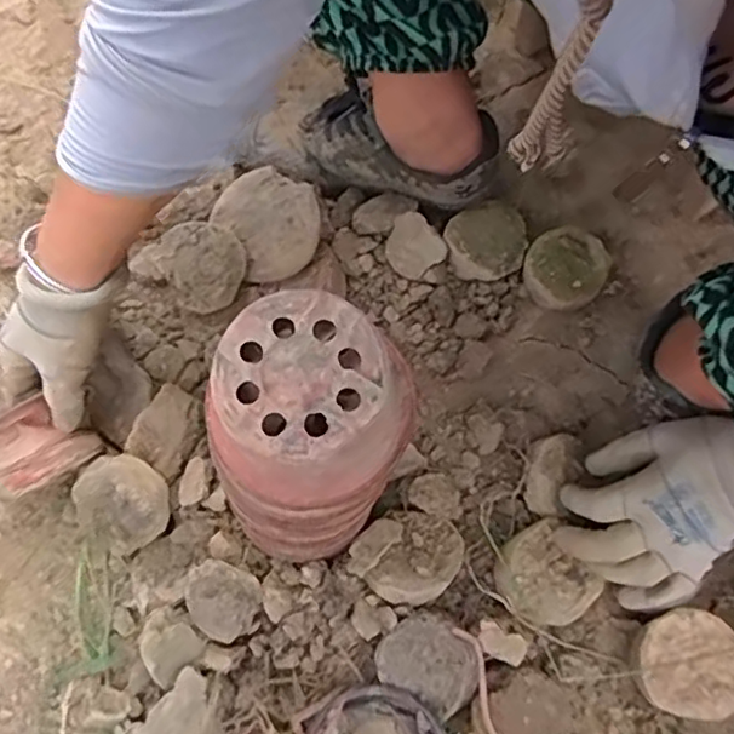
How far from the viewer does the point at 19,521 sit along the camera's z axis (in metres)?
0.55

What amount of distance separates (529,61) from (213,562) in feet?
1.85

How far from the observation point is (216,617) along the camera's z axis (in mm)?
479

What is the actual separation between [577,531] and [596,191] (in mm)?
332

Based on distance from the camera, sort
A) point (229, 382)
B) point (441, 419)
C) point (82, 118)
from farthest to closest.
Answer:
point (441, 419) → point (82, 118) → point (229, 382)

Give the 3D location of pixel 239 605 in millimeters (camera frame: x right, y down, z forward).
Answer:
(-87, 162, 486)

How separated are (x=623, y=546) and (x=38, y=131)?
0.62 metres

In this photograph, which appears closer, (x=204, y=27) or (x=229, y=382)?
(x=229, y=382)

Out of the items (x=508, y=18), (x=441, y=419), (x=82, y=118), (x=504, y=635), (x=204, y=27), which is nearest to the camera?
(x=204, y=27)

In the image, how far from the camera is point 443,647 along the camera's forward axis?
49.0cm

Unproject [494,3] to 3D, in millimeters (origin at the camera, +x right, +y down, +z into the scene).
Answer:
(133, -378, 732)

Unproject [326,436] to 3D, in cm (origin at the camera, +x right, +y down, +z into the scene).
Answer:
(-1.6, 2.7, 27.9)

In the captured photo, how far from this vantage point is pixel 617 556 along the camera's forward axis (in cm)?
47.2

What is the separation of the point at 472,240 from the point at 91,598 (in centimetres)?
40.8

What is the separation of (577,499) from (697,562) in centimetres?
8.6

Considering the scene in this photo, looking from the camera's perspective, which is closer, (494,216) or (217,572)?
(217,572)

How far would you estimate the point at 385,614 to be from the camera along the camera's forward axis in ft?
1.66

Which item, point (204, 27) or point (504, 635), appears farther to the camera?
point (504, 635)

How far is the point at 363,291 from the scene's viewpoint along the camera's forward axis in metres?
0.61

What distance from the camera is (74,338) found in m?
0.45

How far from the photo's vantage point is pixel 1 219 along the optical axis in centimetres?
64.6

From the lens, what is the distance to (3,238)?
2.093ft

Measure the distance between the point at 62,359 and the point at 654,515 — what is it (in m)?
0.40
